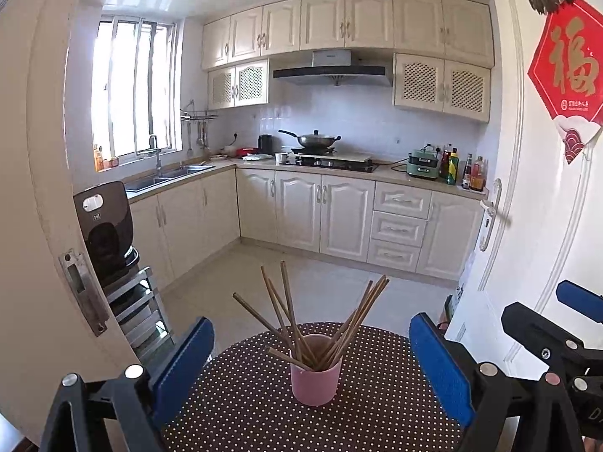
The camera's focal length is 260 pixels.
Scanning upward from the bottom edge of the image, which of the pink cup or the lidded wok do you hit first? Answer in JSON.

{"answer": "the pink cup"}

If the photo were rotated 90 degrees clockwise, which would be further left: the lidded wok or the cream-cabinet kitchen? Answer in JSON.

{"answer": "the cream-cabinet kitchen"}

